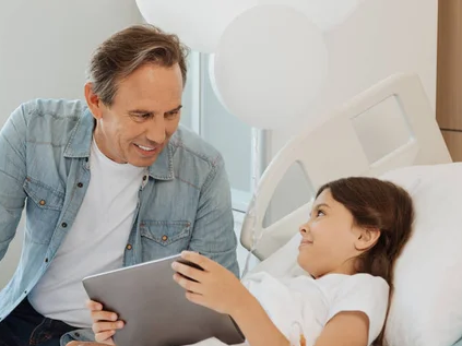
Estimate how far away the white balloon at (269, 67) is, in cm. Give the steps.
Endpoints: (269, 4), (269, 129)
Actual size ≈ 24.3 cm
Size in the image = 129 − 4 = 125 px
Focal length ≈ 1380 px
Distance from the camera = focal length × actual size / size in the image = 1380 × 24.3 / 125 = 268.3 cm
